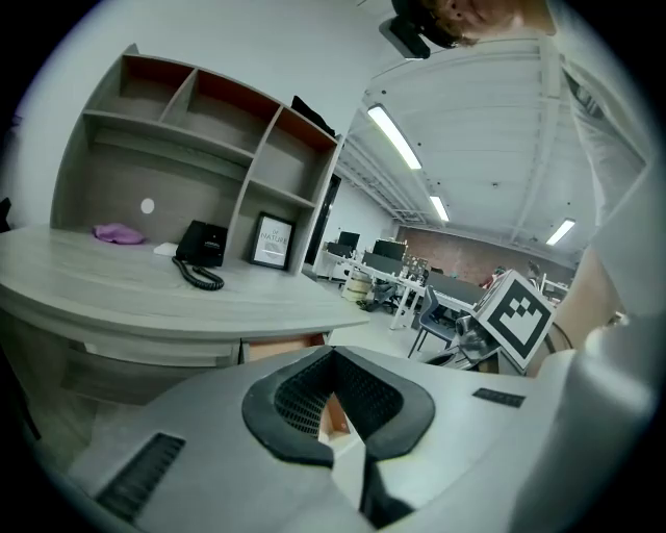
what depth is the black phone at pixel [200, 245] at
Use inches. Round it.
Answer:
14 inches
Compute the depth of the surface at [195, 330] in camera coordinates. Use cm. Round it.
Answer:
15 centimetres
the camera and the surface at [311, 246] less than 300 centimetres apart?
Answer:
No
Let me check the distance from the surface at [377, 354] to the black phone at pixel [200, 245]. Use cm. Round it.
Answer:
47 centimetres
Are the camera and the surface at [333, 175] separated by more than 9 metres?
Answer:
No
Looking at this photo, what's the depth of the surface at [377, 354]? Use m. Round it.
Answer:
0.09 metres
